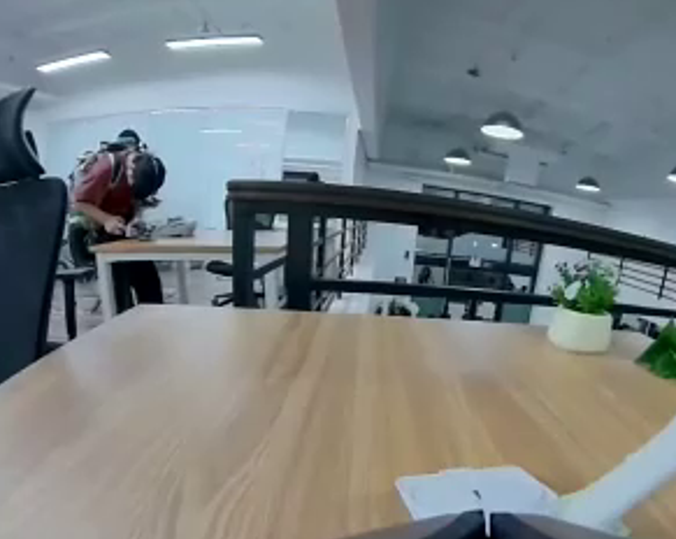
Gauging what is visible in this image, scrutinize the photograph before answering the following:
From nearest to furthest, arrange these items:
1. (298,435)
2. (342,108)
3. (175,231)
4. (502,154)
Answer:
(298,435) → (175,231) → (342,108) → (502,154)

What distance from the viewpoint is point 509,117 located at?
3.703 m

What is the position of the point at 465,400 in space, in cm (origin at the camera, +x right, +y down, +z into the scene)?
(14.4, 15.5, 37.7)

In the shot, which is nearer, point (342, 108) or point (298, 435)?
point (298, 435)

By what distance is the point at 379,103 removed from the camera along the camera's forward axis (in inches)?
171.86

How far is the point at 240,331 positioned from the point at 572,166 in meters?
6.891

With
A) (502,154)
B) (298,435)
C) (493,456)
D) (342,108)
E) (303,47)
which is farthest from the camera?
(502,154)

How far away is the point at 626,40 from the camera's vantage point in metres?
2.675

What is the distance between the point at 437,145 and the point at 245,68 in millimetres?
3259

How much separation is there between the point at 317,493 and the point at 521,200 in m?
6.959

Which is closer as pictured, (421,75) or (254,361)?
(254,361)

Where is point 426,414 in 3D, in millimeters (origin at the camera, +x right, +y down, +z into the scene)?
(88, 157, 352)

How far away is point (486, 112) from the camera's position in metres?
5.242

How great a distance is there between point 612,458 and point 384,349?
36.7 centimetres

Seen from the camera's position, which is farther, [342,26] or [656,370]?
[342,26]

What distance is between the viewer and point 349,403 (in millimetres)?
385

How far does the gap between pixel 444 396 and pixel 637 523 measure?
258 millimetres

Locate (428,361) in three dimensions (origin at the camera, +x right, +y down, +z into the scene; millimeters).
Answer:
(128, 135, 498)

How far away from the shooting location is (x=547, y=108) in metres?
4.537

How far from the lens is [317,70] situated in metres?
4.586

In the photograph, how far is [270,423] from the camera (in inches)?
13.73

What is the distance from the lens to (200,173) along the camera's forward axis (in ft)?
16.983

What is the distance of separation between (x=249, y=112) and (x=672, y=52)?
17.155 feet
